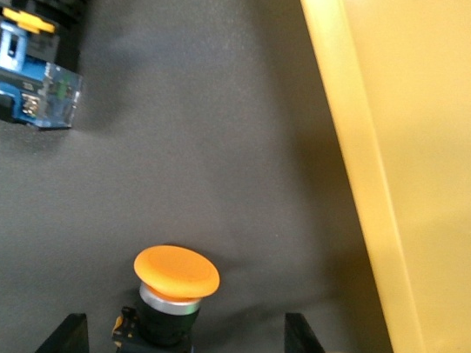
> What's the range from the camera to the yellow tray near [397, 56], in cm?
15.3
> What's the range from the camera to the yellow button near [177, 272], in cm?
15.2
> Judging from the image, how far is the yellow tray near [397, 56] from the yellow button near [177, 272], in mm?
141
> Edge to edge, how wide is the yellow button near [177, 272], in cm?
3.8
